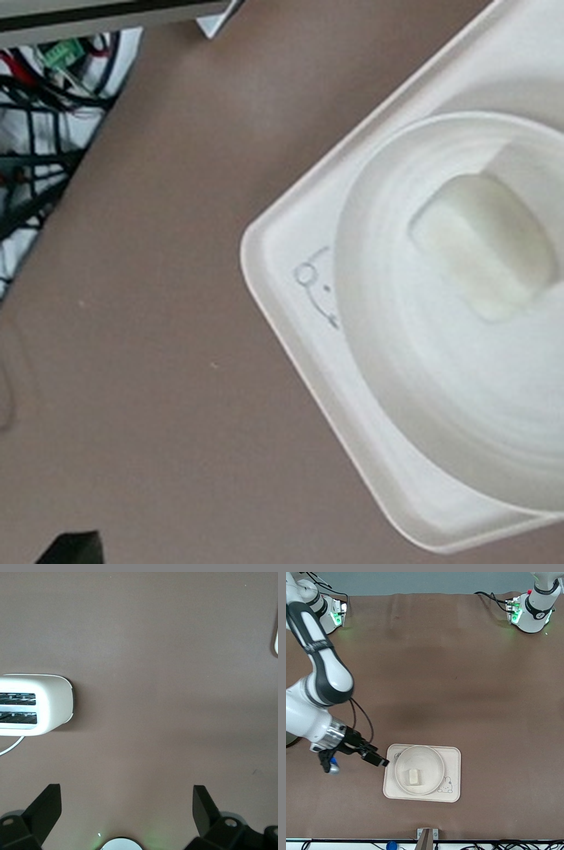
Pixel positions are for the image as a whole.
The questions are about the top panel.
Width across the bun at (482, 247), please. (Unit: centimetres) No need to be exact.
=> About 7 cm.
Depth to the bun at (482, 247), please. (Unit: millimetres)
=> About 387 mm.
